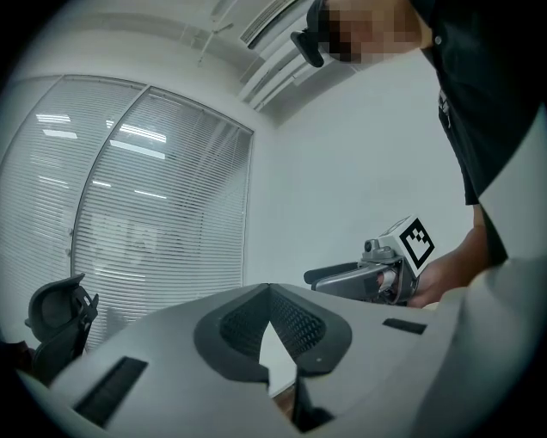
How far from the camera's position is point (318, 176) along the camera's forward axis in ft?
2.96

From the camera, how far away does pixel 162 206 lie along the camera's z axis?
24.70 inches

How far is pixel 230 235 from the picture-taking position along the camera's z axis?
2.970 feet

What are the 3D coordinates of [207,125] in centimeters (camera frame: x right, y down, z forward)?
(-55.1, -79.0, 88.3)

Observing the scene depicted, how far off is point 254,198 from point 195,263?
2.150 ft

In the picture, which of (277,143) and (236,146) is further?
(277,143)

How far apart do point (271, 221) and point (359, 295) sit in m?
1.02

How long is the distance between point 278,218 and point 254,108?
1.31m

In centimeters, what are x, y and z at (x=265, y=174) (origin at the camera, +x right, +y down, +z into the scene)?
(-7.7, -42.6, 119.2)

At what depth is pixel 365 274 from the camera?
12.5cm

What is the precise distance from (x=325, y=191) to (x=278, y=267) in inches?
26.83

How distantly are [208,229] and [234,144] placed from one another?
0.78 meters

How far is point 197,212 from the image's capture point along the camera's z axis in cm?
77.0

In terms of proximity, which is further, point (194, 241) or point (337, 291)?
point (194, 241)

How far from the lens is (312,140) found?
1003 mm

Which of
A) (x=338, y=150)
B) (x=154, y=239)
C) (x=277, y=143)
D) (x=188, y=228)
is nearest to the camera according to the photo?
(x=154, y=239)

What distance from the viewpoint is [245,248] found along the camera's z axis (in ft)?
3.07

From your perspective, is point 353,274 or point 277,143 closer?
point 353,274

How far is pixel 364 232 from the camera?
0.62 metres

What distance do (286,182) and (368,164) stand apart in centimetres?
66.3

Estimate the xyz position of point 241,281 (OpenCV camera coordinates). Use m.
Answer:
(-0.237, 0.463, 0.885)

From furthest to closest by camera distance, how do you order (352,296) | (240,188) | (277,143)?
(277,143) > (240,188) > (352,296)

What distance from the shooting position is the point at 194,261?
70.8 cm
